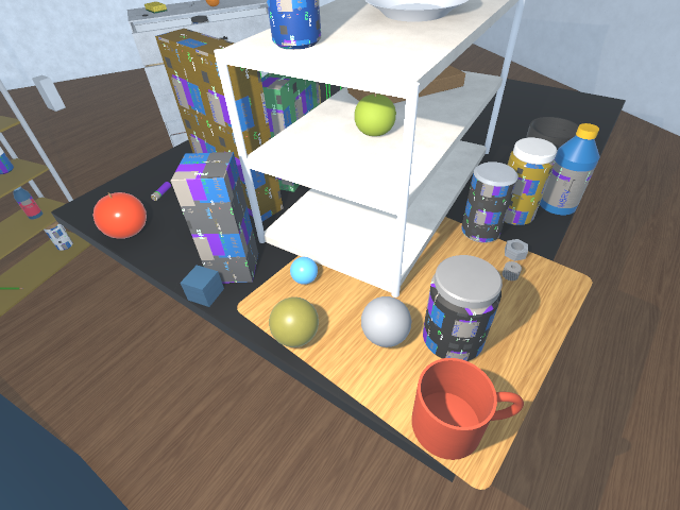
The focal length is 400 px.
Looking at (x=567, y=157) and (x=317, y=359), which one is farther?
(x=567, y=157)

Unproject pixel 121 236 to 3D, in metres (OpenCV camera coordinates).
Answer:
(-0.384, -0.033, 0.707)

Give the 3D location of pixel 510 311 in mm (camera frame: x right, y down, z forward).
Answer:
(246, 82, 580)

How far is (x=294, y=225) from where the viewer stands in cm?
71.6

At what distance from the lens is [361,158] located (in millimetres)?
585

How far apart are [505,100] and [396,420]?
0.958 m

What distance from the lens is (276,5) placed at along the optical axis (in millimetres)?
454

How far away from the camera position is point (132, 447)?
112.6 cm

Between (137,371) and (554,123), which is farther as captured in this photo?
(137,371)

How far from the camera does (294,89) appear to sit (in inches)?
28.69

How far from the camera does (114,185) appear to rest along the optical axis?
34.06 inches

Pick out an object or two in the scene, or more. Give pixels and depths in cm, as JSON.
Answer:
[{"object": "gear", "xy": [511, 271], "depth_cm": 61.1}, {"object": "jar", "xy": [461, 307], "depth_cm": 45.2}, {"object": "box", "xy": [210, 106], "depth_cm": 65.1}, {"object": "bottle", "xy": [572, 171], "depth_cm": 67.6}]

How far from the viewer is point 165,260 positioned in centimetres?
68.7

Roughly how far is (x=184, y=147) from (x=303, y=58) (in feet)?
2.022

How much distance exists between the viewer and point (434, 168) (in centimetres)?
56.5

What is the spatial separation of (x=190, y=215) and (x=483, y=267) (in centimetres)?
38.7

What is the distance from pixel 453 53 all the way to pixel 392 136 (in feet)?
0.573

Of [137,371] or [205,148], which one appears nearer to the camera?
[205,148]
